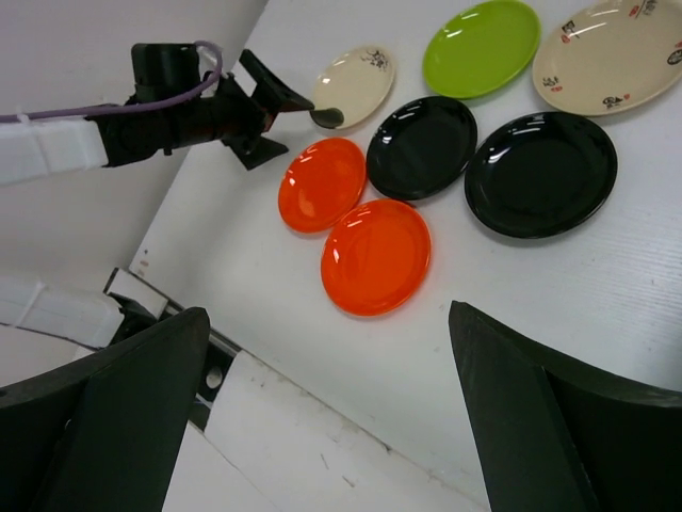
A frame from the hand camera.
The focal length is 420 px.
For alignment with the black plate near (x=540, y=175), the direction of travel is right.
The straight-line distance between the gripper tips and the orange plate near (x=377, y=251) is 38 cm.
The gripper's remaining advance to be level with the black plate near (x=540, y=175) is 28 cm.
